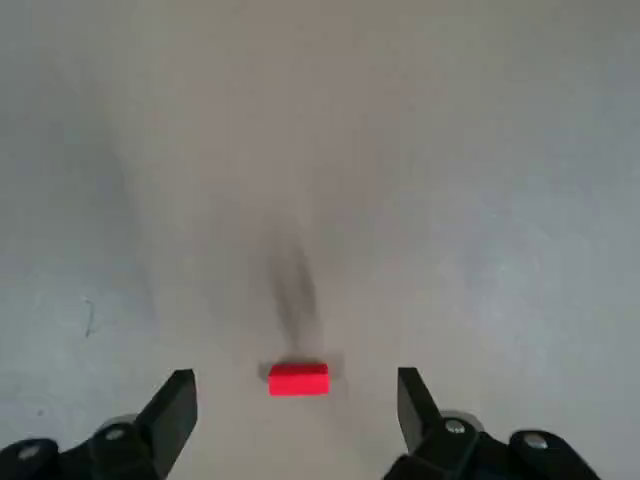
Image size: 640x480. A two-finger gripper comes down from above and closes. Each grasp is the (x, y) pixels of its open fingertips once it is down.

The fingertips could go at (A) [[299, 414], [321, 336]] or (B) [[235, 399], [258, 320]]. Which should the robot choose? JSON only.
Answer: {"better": "A", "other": "misses"}

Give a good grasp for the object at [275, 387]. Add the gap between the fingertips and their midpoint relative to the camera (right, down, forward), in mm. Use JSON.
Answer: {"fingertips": [[298, 346], [300, 403]], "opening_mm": 33, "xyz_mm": [-12, 73, 212]}

